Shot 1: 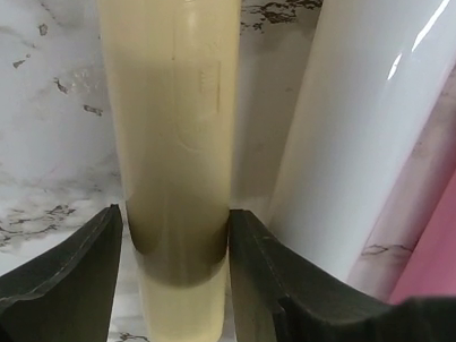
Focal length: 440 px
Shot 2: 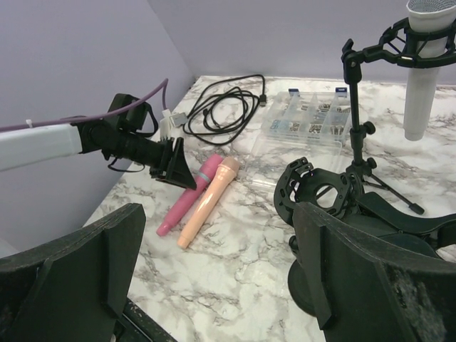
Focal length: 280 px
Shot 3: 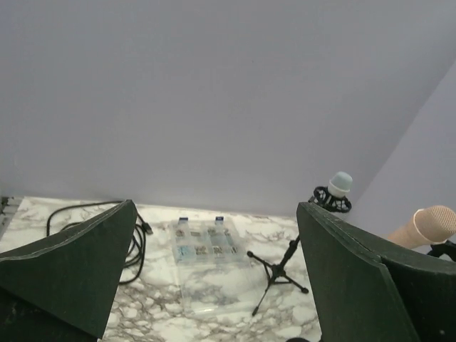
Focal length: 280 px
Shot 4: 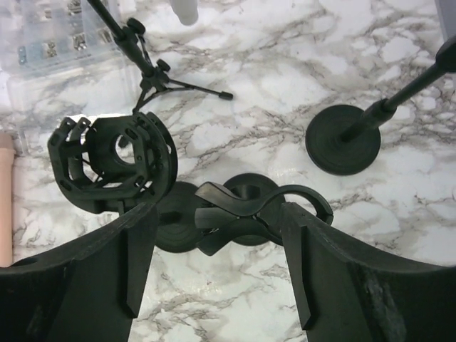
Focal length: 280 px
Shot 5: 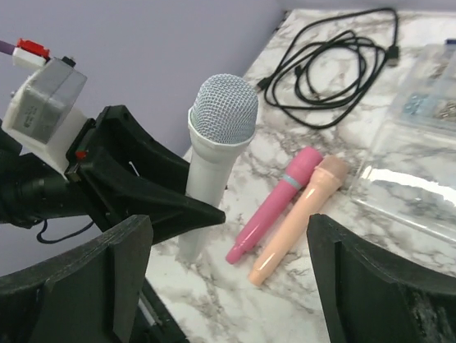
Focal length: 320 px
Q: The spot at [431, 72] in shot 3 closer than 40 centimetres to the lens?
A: No.
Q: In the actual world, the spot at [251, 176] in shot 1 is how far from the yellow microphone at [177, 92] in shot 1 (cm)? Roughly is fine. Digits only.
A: 7
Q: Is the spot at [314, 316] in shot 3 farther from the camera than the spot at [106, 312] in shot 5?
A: Yes.
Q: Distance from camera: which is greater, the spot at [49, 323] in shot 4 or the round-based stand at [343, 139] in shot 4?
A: round-based stand at [343, 139] in shot 4
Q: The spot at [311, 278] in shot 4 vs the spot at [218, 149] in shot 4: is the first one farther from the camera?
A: No.
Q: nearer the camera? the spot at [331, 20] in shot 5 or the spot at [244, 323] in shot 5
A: spot at [244, 323] in shot 5
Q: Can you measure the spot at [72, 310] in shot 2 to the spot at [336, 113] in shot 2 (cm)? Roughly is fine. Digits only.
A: 66
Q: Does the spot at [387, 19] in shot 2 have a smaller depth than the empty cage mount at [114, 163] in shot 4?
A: No.
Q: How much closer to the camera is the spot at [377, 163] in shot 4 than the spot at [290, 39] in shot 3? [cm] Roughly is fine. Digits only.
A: 27
